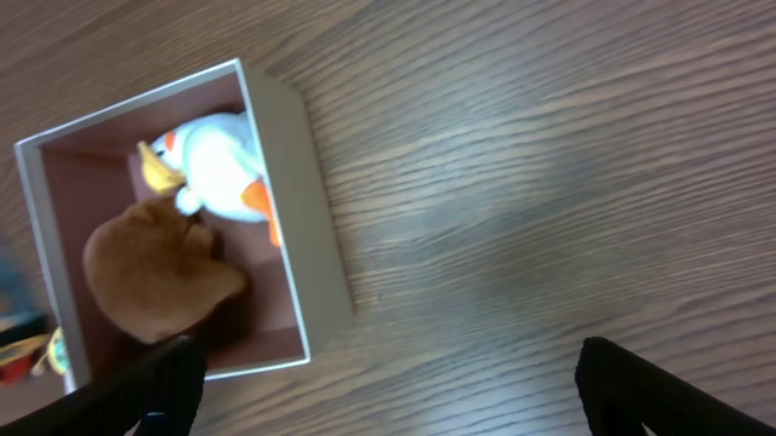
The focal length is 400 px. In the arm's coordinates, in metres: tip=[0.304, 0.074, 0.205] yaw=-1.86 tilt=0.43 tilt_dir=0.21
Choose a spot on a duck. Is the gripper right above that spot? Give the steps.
Duck: at (218, 164)
Spot straight below the gripper: (444, 246)
Error right in the picture ≈ -0.146 m
Error up in the picture ≈ 0.060 m
Picture right, in the arm's axes = (cos(yaw), sin(yaw)) = (cos(-1.86), sin(-1.86)) = (-0.285, -0.958)
Picture up, in the arm's axes = (-sin(yaw), cos(yaw)) = (0.958, -0.285)
Move = error right × picture right + error up × picture up = -0.146 × (-0.285, -0.958) + 0.060 × (0.958, -0.285) = (0.099, 0.123) m
Goal = tip + move = (0.304, 0.074) + (0.099, 0.123) = (0.403, 0.197) m
Length of the move = √(0.099² + 0.123²) = 0.158 m
Lined up (within 0.02 m)? 0.158 ≥ 0.02, so no
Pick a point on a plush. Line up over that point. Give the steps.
Plush: at (158, 274)
Spot straight below the gripper: (444, 246)
Error right in the picture ≈ -0.201 m
Error up in the picture ≈ -0.019 m
Picture right, in the arm's axes = (cos(yaw), sin(yaw)) = (cos(-1.86), sin(-1.86)) = (-0.285, -0.958)
Picture up, in the arm's axes = (-sin(yaw), cos(yaw)) = (0.958, -0.285)
Move = error right × picture right + error up × picture up = -0.201 × (-0.285, -0.958) + (-0.019) × (0.958, -0.285) = (0.039, 0.198) m
Goal = tip + move = (0.304, 0.074) + (0.039, 0.198) = (0.343, 0.272) m
Length of the move = √(0.039² + 0.198²) = 0.202 m
Lined up to begin with (within 0.02 m)? 0.202 ≥ 0.02, so no
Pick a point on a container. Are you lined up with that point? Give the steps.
Container: at (309, 218)
Spot straight below the gripper: (444, 246)
Error right in the picture ≈ -0.092 m
Error up in the picture ≈ 0.023 m
Picture right, in the arm's axes = (cos(yaw), sin(yaw)) = (cos(-1.86), sin(-1.86)) = (-0.285, -0.958)
Picture up, in the arm's axes = (-sin(yaw), cos(yaw)) = (0.958, -0.285)
Move = error right × picture right + error up × picture up = -0.092 × (-0.285, -0.958) + 0.023 × (0.958, -0.285) = (0.048, 0.082) m
Goal = tip + move = (0.304, 0.074) + (0.048, 0.082) = (0.352, 0.156) m
Length of the move = √(0.048² + 0.082²) = 0.095 m
Lined up (within 0.02 m)? 0.095 ≥ 0.02, so no
